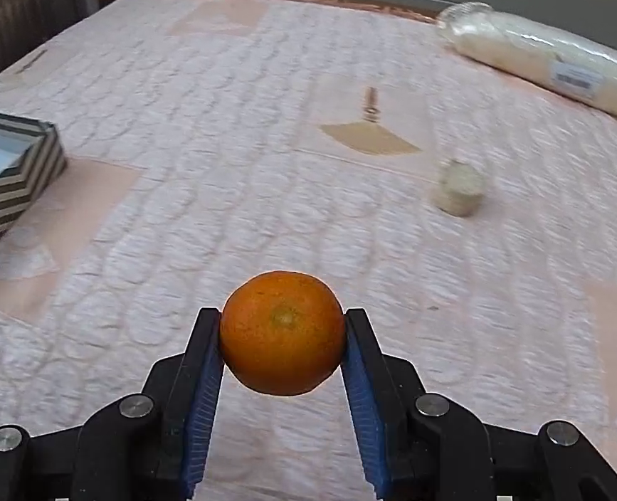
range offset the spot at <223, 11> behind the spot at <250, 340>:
39 cm.
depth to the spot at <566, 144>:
34 cm.
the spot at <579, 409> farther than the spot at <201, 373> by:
9 cm.
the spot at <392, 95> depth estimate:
37 cm.
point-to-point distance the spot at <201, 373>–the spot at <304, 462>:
10 cm.
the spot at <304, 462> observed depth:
17 cm.
